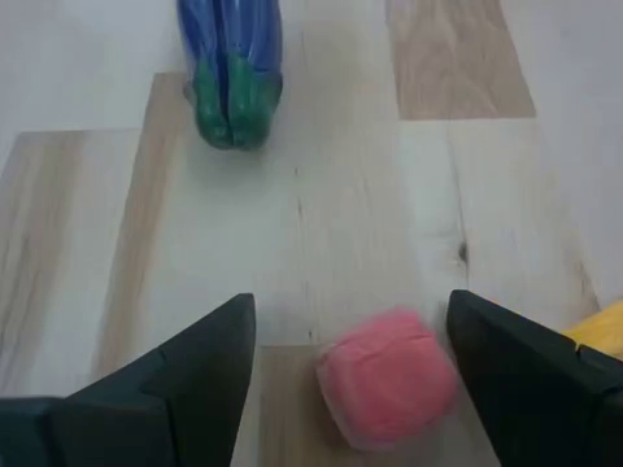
> For the surface at <3, 71> and the surface at <117, 162>, which is farther from the camera?
surface at <3, 71>
> Is the distance from the camera to the small pink round toy fruit at <387, 376> greater than the distance to the surface at <156, 402>? Write 1 for yes and 0 for no.
1
> So which is further, the surface at <567, 151> or the surface at <25, 336>?
surface at <567, 151>
